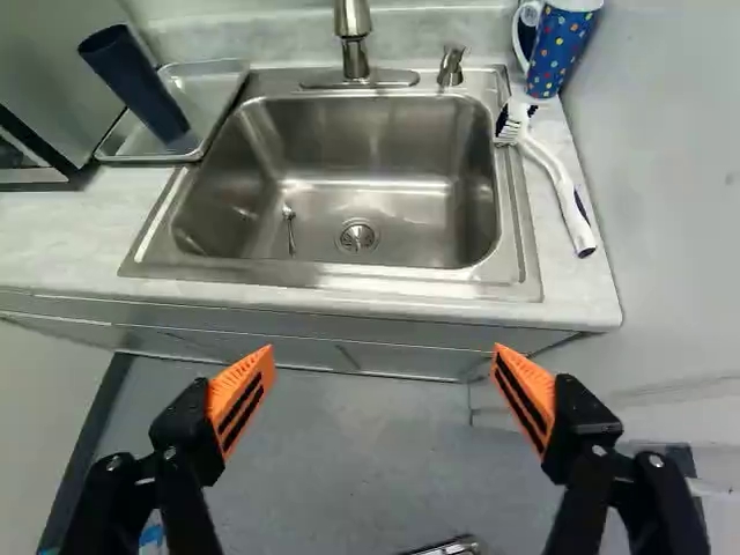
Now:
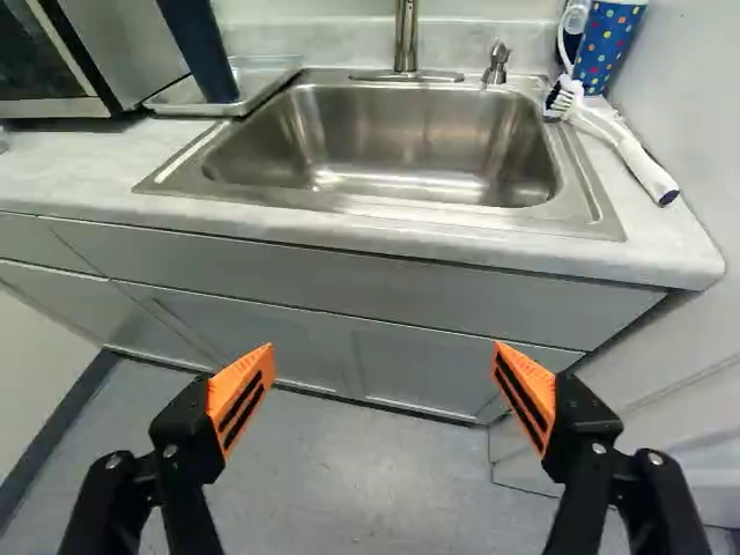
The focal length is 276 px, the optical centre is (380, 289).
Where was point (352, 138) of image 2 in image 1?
[312, 145]
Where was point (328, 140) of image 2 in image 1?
[289, 149]
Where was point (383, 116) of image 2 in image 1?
[340, 125]
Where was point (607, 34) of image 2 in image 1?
[559, 41]
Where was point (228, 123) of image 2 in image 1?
[186, 170]
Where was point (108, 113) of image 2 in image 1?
[65, 178]
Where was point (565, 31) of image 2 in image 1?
[522, 23]
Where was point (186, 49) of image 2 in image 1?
[122, 92]
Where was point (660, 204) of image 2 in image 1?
[580, 256]
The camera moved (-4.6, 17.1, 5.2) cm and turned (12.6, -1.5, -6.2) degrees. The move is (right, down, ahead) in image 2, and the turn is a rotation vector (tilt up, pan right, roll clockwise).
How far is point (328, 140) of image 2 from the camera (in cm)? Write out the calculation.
Same point in image 1: (289, 149)
Lens distortion: small
With the camera's turn undone = (289, 149) rotated by (-12.6, 1.5, 6.2) degrees = (315, 212)
Parallax in y = 212 − 140 = 72 px
Pixels from centre = 212 − 289 = -77 px
Depth = (focal length × move down − pixels from centre × move ahead) ÷ parallax = (276 × 17.1 − (-77) × 5.2) ÷ 72 = (4719.6 − (-400.4)) ÷ 72 = 5120 ÷ 72 = 71.1 cm
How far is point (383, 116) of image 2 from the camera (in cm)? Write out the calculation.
Same point in image 1: (340, 125)
Lens distortion: small
With the camera's turn undone = (340, 125) rotated by (-12.6, 1.5, 6.2) degrees = (364, 196)
Parallax in y = 196 − 116 = 80 px
Pixels from centre = 196 − 289 = -93 px
Depth = (focal length × move down − pixels from centre × move ahead) ÷ parallax = (276 × 17.1 − (-93) × 5.2) ÷ 80 = (4719.6 − (-483.6)) ÷ 80 = 5203.2 ÷ 80 = 65.0 cm
